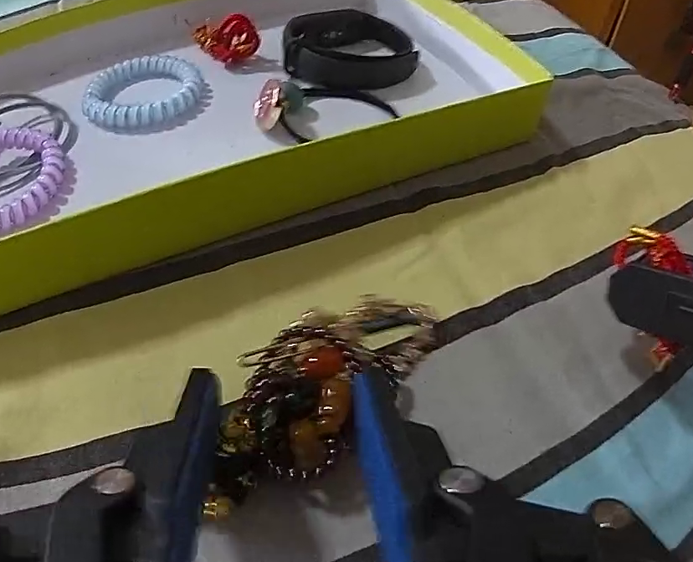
more distant of the spot at <517, 433> / the spot at <542, 314>: The spot at <542, 314>
distance camera to the spot at <17, 255>: 4.8 inches
distance between the spot at <185, 243> and the spot at <110, 354>: 1.7 inches
relative depth the spot at <185, 243> wrt the spot at <533, 447>: 0.9 inches
the spot at <338, 55> distance from viewpoint: 8.2 inches
measured depth of the spot at <110, 354>: 5.5 inches
